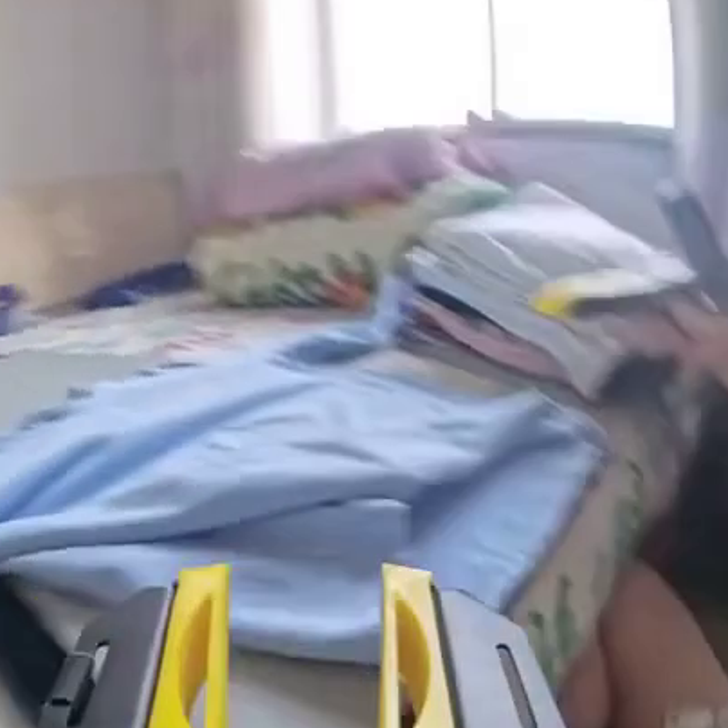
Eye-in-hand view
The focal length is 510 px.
How far off is the point at (325, 116) from whoever took this picture?
a: 2.23 meters b: 21.87 meters c: 4.77 meters d: 10.21 meters
Answer: a
How far off is the point at (491, 379) from whoever took this picture?
a: 0.35 meters b: 0.76 meters
Answer: b
How far off is the point at (309, 154) from whoever took this picture?
a: 1.49 meters b: 3.07 meters c: 0.72 meters
Answer: a
How far off is the point at (13, 384) from whoever took this picture?
a: 0.94 meters b: 1.76 meters
Answer: a
How far off is the point at (31, 152) from whoever took this picture?
a: 1.19 meters b: 1.97 meters
Answer: b
How far off is the point at (399, 177) from whoever took this picture?
a: 1.31 meters b: 0.71 meters
Answer: a
